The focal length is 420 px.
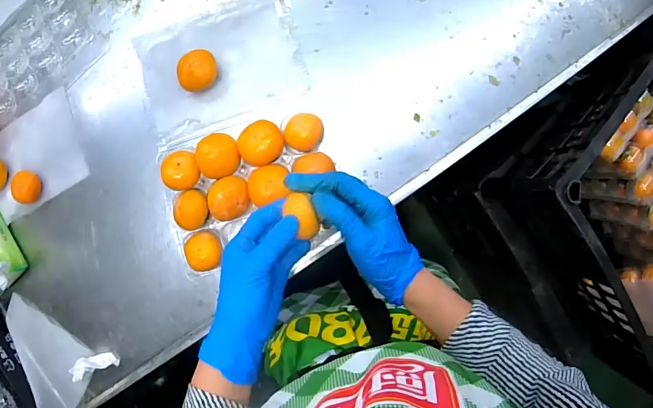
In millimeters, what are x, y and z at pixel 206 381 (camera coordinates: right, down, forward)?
(-107, 160, 344)

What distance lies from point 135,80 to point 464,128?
1.487 ft

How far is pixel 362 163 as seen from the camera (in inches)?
20.78

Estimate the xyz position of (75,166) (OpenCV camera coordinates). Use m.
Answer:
(-0.367, -0.063, 0.539)

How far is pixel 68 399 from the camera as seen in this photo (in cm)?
54.2

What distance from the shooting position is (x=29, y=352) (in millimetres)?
534

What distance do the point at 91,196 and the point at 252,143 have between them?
266 mm

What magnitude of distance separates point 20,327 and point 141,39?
509 millimetres

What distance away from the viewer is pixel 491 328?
349 millimetres

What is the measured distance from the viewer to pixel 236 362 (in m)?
0.355

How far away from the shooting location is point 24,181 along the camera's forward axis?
0.507 meters

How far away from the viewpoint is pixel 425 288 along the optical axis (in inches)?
14.34

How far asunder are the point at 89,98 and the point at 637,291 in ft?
3.053

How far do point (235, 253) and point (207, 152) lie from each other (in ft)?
0.531

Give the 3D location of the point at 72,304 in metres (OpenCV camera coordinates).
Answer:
(-0.387, 0.148, 0.543)

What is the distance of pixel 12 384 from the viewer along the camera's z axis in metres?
0.490

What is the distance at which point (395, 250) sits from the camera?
1.170ft
